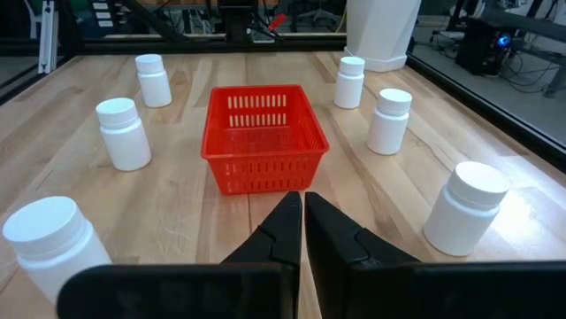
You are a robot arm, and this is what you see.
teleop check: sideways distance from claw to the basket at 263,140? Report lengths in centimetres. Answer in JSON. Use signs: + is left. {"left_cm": 3.3}
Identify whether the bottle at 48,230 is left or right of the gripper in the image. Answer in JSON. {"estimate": "left"}
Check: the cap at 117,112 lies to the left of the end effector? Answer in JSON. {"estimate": true}
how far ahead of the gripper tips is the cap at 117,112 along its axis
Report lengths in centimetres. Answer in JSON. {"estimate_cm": 17.9}
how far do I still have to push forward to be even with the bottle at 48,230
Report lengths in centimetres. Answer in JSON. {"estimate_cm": 3.8}
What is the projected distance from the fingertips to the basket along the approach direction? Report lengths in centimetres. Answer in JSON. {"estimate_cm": 25.4}
